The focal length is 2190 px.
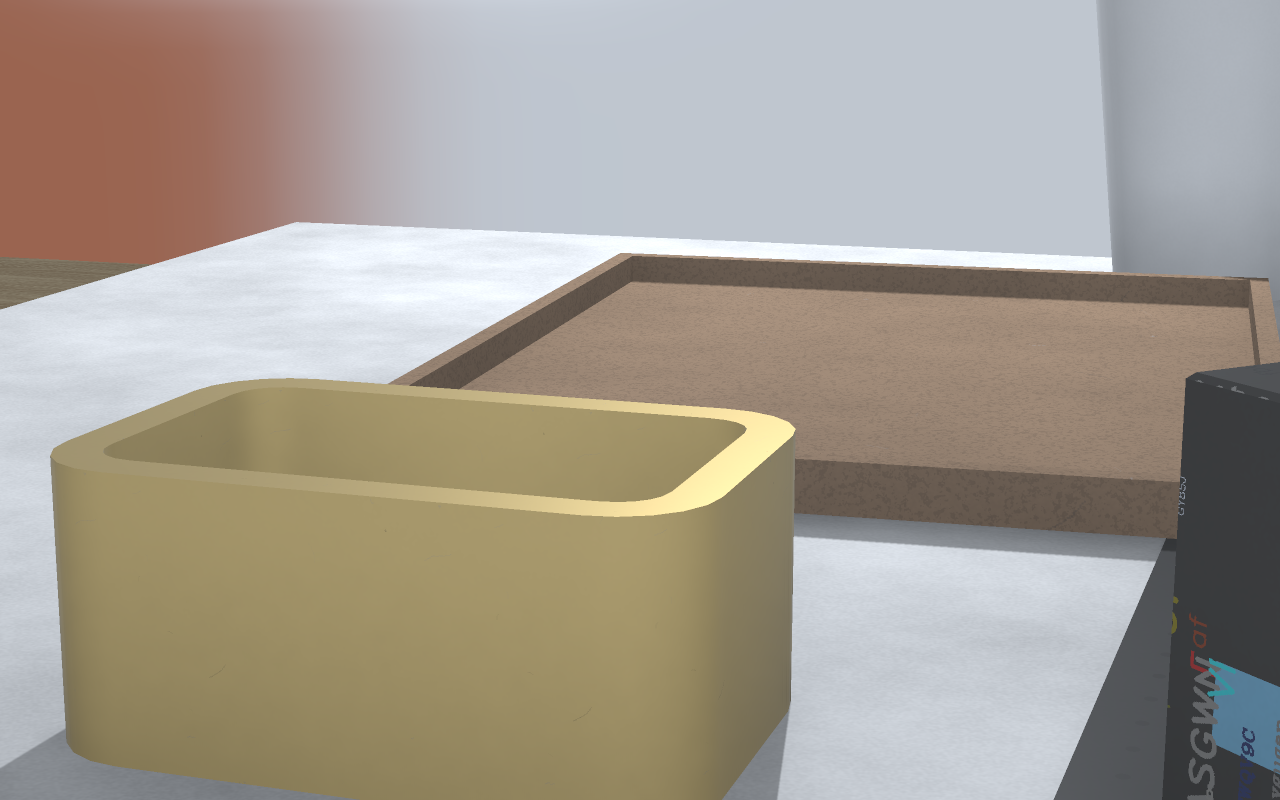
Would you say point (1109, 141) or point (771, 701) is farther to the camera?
point (1109, 141)

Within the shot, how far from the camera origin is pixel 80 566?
29.9 centimetres

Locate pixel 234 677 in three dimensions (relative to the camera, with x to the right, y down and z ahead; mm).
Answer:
(-54, 37, 294)

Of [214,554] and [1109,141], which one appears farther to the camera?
[1109,141]

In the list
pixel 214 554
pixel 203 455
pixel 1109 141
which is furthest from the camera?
pixel 1109 141

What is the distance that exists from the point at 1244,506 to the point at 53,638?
0.656 ft

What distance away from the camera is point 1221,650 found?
25.2cm

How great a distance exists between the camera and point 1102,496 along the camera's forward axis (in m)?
0.412

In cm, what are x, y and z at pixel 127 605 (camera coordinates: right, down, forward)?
(-7.0, 2.8, 29.7)

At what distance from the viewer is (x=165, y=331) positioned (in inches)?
24.64

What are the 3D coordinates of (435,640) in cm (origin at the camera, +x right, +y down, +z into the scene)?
(-2.6, 3.1, 28.4)

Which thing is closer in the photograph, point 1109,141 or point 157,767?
point 157,767

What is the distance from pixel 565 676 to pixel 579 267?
472 millimetres

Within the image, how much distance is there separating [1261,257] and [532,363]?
0.248 m

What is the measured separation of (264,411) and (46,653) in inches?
2.06

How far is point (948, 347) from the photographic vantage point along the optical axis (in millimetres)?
579

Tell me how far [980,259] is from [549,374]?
265mm

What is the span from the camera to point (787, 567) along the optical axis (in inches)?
12.54

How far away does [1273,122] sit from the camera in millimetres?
657

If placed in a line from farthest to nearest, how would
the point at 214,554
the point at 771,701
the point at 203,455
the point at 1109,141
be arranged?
the point at 1109,141 > the point at 203,455 > the point at 771,701 > the point at 214,554

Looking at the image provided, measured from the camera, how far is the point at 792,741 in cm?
31.3

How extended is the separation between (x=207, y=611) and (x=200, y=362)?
0.974 feet

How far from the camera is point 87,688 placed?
30.3 cm
